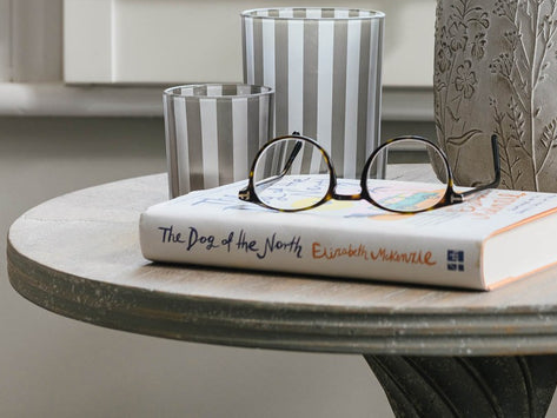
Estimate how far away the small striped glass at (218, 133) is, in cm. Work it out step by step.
Opposite edges: (218, 83), (218, 186)
True size ≈ 7.4 cm
Size in pixels = 186 - 83 = 103 px
Focal length ≈ 2520 px
Depth = focal length × true size / size in pixels = 2520 × 7.4 / 103 = 181.0 cm
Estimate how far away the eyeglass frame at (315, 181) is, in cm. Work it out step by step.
Opposite edges: (249, 172), (501, 174)
True size ≈ 17.0 cm
Size in pixels = √((501 - 249)² + (174 - 172)²) = 252 px
Depth = focal length × true size / size in pixels = 2520 × 17.0 / 252 = 170.0 cm
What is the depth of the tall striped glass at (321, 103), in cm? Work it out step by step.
Opposite edges: (340, 7), (340, 177)
True size ≈ 12.7 cm
Size in pixels = 177 - 7 = 170 px
Depth = focal length × true size / size in pixels = 2520 × 12.7 / 170 = 188.3 cm
